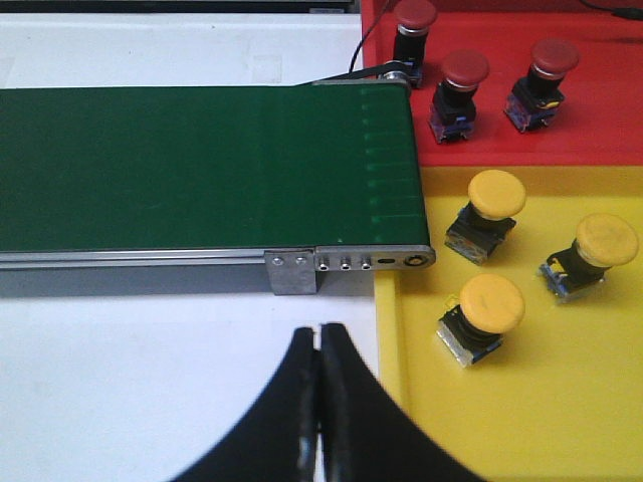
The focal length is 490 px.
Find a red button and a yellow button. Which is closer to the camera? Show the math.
Red button: pixel (555, 55), depth ≈ 40.1 cm
Yellow button: pixel (492, 303), depth ≈ 29.7 cm
Comparison: 29.7 < 40.1
Answer: yellow button
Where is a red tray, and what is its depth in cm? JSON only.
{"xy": [597, 126], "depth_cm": 46.3}
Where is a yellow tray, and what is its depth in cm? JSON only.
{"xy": [548, 409], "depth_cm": 33.7}
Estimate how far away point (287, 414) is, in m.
0.077
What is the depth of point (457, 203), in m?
0.424
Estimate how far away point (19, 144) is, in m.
0.372
